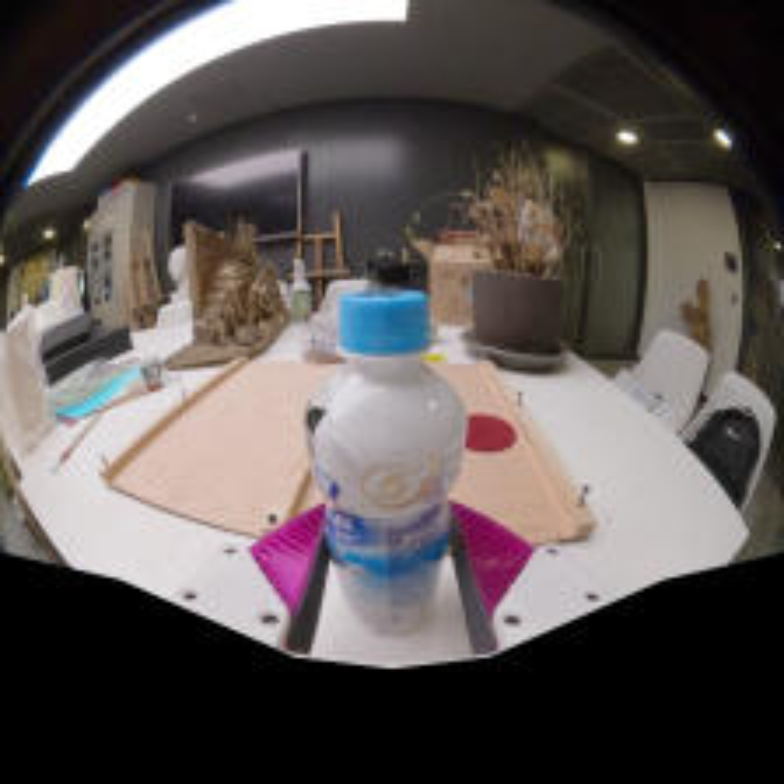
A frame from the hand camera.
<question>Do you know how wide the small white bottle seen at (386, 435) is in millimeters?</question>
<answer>47 millimeters</answer>
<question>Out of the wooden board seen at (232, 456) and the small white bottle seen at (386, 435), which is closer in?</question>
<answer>the small white bottle</answer>
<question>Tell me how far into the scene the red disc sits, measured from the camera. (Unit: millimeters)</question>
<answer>385 millimeters</answer>
